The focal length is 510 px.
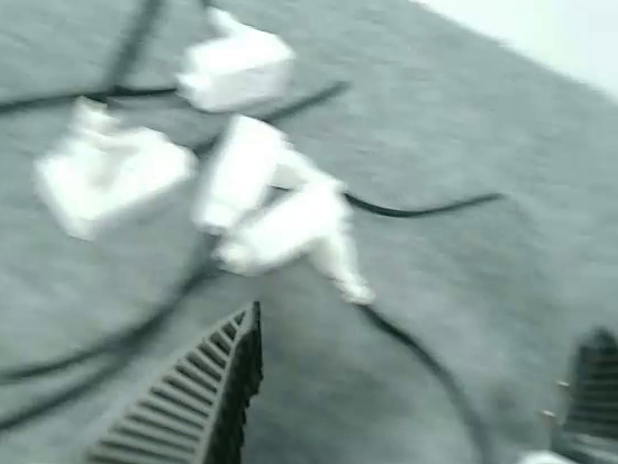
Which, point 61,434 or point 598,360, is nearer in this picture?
point 598,360

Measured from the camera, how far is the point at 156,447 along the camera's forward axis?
0.081 metres

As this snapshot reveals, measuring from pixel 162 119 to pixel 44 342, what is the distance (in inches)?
4.65

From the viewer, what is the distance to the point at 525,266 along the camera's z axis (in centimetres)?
30.2

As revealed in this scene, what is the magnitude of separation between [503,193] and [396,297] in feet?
0.416

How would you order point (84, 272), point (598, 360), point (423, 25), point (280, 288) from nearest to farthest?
point (598, 360), point (84, 272), point (280, 288), point (423, 25)

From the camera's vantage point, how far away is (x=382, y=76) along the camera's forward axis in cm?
33.8

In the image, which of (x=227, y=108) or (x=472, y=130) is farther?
(x=472, y=130)

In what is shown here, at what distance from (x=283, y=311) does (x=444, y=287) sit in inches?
3.76

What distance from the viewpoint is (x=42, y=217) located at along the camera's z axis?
0.200m

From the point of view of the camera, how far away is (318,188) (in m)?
0.224

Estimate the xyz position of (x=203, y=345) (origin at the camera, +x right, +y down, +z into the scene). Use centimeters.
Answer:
(-2.1, 2.3, 10.4)

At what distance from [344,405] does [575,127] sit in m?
0.322

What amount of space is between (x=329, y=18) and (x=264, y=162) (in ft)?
0.570

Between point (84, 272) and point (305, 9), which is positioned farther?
point (305, 9)

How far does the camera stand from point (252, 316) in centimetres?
11.4

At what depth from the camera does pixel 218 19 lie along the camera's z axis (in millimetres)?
287

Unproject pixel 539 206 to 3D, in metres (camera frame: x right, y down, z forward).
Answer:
(0.154, -0.017, 0.338)

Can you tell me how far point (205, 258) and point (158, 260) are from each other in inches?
0.75

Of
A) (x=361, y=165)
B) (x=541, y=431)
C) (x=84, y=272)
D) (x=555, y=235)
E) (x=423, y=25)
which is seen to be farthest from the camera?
(x=423, y=25)

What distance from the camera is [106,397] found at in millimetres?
178

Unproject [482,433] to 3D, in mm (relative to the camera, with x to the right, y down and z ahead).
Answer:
(80, 93, 234)

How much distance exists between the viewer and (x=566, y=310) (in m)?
0.298
